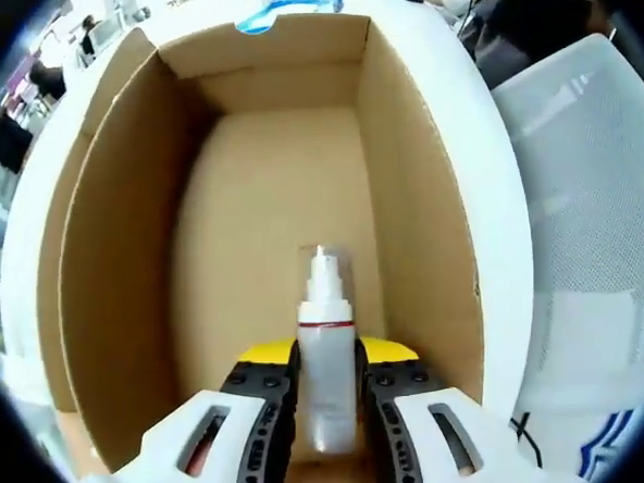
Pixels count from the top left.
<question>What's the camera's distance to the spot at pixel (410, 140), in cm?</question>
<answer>~8.6 cm</answer>
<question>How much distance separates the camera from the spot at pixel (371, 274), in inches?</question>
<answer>~5.6 in</answer>
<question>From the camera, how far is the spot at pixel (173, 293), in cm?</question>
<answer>~13.2 cm</answer>
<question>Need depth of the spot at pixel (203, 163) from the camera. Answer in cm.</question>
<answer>~15.7 cm</answer>
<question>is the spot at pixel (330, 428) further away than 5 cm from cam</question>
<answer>yes</answer>
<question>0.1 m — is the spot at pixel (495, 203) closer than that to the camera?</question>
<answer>no</answer>
